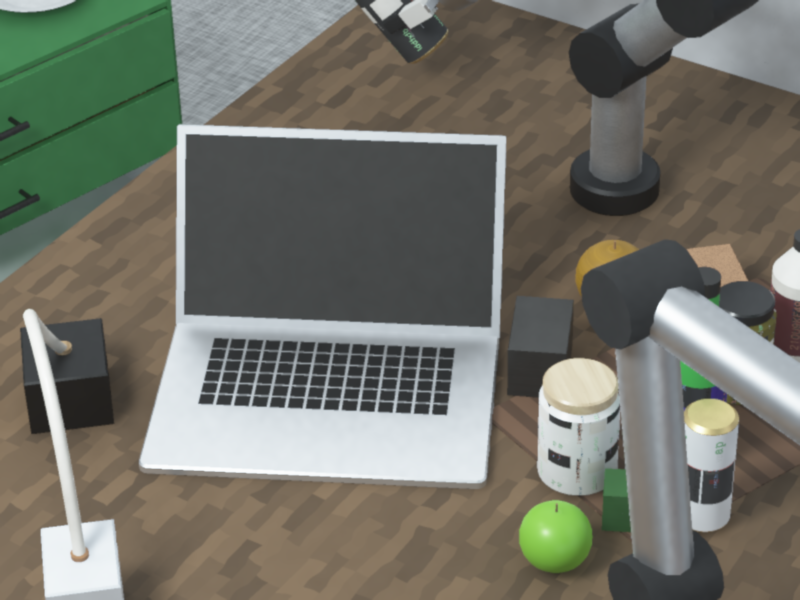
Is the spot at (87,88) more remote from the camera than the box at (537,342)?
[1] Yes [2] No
[1]

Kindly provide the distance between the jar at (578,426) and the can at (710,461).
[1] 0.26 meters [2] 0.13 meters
[2]

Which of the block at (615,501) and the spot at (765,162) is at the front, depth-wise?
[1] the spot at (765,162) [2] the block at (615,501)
[2]

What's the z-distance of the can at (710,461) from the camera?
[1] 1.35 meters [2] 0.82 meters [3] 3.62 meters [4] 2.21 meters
[4]

